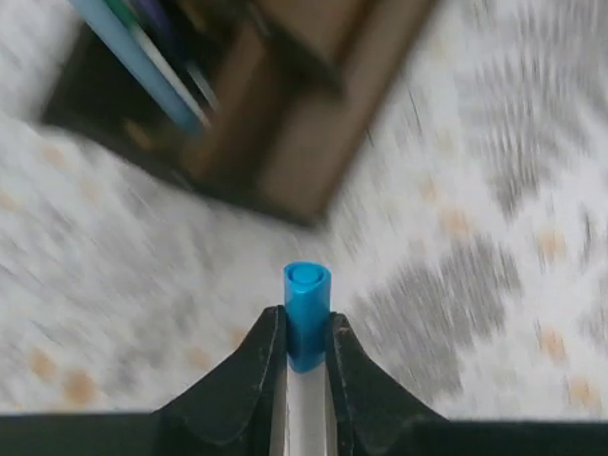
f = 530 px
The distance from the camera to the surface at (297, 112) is 12 inches.
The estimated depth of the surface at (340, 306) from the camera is 14 inches.
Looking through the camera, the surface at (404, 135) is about 14 inches away.
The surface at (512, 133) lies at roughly 13 inches from the camera.
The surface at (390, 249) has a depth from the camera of 14 inches.
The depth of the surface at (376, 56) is 12 inches.
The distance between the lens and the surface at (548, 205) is 13 inches.
